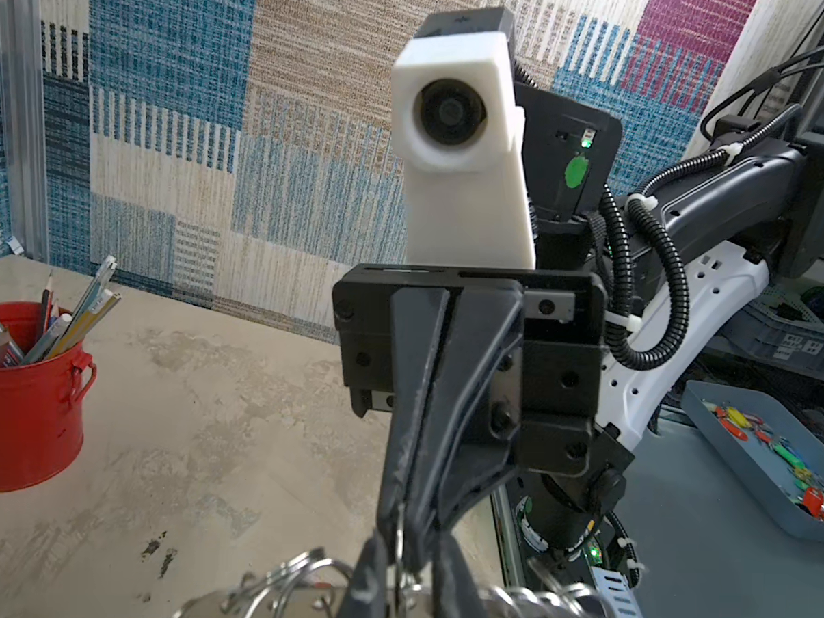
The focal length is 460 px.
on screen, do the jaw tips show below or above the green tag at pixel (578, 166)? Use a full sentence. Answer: The jaw tips appear below the green tag at pixel (578, 166) in the 2D image.
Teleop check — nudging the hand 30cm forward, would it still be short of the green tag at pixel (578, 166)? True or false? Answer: False.
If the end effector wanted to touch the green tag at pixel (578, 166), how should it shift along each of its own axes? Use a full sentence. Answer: Measured from the fingertips in the tool frame, the green tag at pixel (578, 166) lies 0.086m right, 0.038m up and 0.165m forward.
